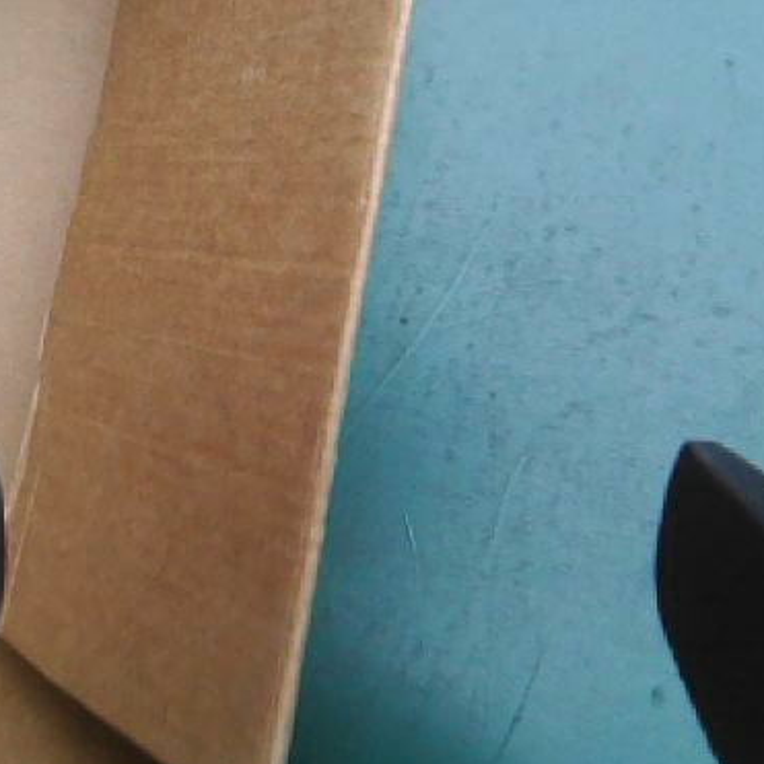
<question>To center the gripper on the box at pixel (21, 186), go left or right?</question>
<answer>left</answer>
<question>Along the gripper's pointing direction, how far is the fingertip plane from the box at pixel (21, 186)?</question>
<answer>6.7in</answer>
